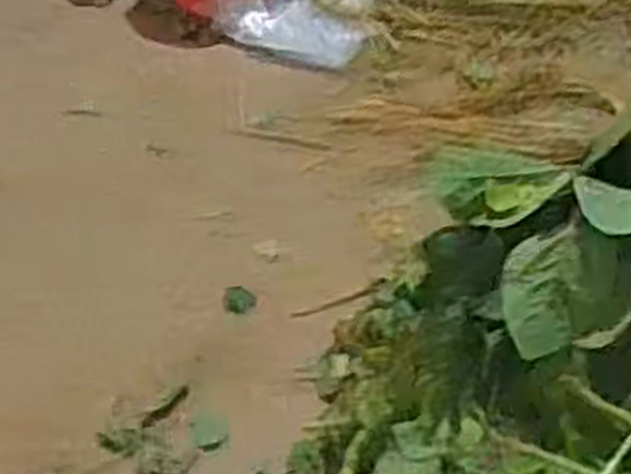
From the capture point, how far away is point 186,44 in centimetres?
162.5

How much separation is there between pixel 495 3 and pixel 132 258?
71.8cm

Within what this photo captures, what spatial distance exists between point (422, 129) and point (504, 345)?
656mm

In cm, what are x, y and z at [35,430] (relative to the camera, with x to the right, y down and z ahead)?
(-27.2, 18.8, 106.4)

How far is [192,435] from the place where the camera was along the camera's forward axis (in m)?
1.046

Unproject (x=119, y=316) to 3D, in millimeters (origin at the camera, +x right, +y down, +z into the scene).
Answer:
(-214, 86, 1180)

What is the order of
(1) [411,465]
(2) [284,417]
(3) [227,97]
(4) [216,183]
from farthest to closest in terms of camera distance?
1. (3) [227,97]
2. (4) [216,183]
3. (2) [284,417]
4. (1) [411,465]

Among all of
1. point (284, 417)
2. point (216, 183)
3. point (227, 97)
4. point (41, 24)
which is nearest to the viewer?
point (284, 417)

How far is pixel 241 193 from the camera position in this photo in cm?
132.2

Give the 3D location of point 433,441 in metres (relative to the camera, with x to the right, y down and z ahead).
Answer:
(0.087, 0.150, 0.797)

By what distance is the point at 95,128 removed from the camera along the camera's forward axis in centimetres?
149.2

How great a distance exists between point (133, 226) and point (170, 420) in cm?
31.2

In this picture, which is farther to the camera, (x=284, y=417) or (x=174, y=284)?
(x=174, y=284)

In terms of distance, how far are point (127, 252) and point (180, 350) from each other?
0.592 ft

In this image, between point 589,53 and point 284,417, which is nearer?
point 284,417

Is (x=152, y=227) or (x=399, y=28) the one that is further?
(x=399, y=28)

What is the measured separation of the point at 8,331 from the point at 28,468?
0.649 feet

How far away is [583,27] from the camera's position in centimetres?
157.6

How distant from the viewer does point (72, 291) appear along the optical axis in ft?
4.016

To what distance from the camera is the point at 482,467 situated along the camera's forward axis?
765mm

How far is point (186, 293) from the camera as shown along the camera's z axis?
1201 mm

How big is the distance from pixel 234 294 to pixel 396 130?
34.7 cm

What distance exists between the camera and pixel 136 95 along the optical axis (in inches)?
60.45
